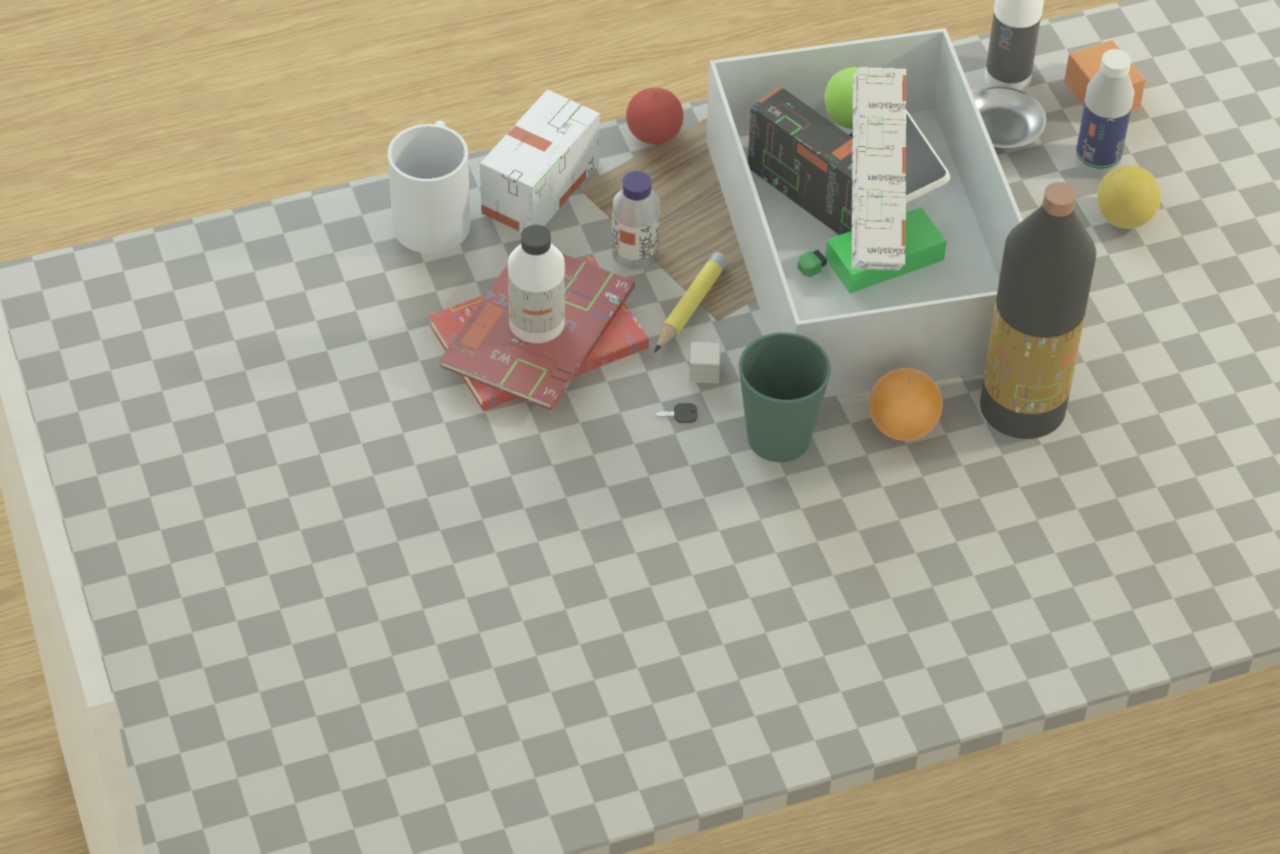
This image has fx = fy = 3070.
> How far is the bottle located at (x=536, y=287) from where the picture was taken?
Around 3.1 m
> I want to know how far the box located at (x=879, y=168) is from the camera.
Around 3.1 m
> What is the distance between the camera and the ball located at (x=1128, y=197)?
Around 3.2 m
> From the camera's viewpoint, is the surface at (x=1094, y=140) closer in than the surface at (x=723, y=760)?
No
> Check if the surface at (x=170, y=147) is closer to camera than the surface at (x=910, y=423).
No
